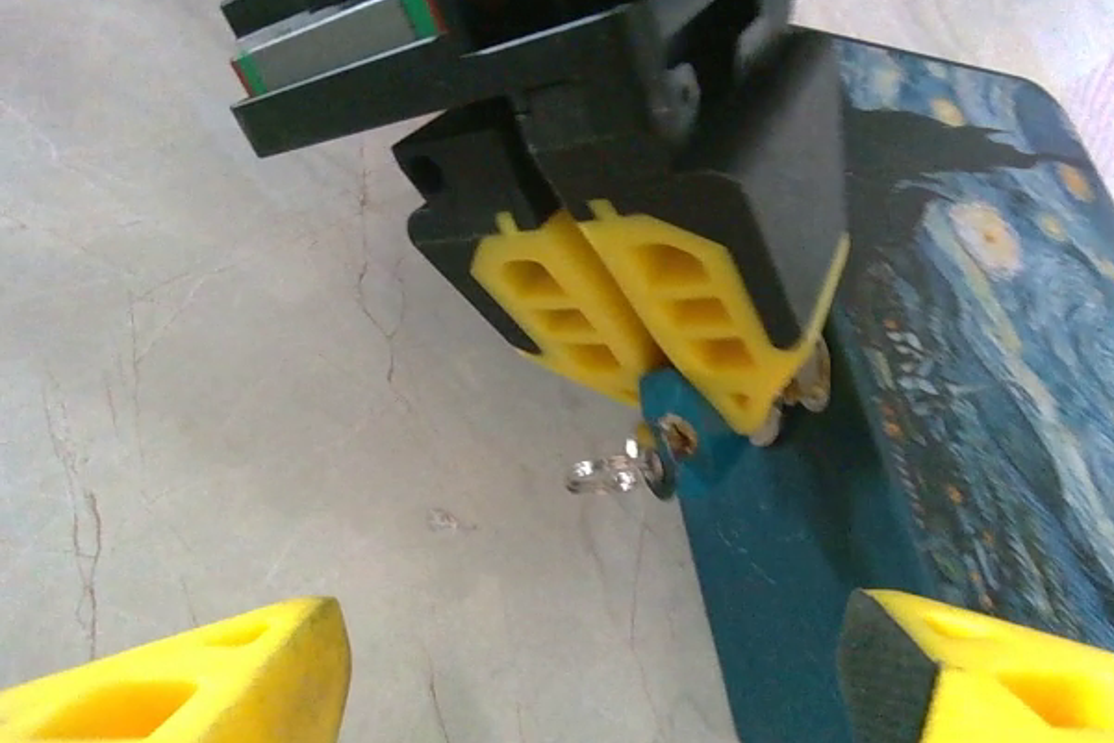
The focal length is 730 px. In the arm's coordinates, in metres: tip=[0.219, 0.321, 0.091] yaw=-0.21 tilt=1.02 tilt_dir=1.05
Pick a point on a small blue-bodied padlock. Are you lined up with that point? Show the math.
Small blue-bodied padlock: at (692, 456)
Where the gripper would land if lowered straight down: (432, 678)
Offset right in the image ≈ 0.029 m
Offset up in the image ≈ 0.034 m
Image right, in the arm's axes = (cos(yaw), sin(yaw)) = (cos(-0.21), sin(-0.21)) = (0.978, -0.208)
Image up, in the arm's axes = (-sin(yaw), cos(yaw)) = (0.208, 0.978)
Move = offset right × image right + offset up × image up = 0.029 × (0.978, -0.208) + 0.034 × (0.208, 0.978) = (0.035, 0.027) m
Target = tip + move = (0.219, 0.321) + (0.035, 0.027) = (0.254, 0.348) m
Distance to move = √(0.035² + 0.027²) = 0.044 m
Lined up (within 0.02 m)? 0.044 ≥ 0.02, so no
